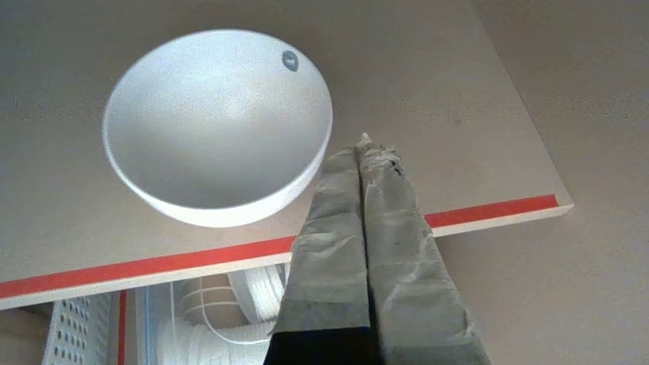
For the dish near (218,127) versus pixel (592,42), the deeper object is the dish near (218,127).
The estimated distance from the dish near (218,127) to the red-edged shelf near (483,139) is 175 millimeters.
As far as I can tell, the red-edged shelf near (483,139) is 293 millimeters from the camera.
Seen from the camera, pixel (221,13) lies at a depth of 350 millimeters.
Pixel (479,208) and pixel (631,123) differ in depth, and the closer of them is pixel (631,123).
The estimated depth of pixel (113,337) from the camera is 607 millimeters.
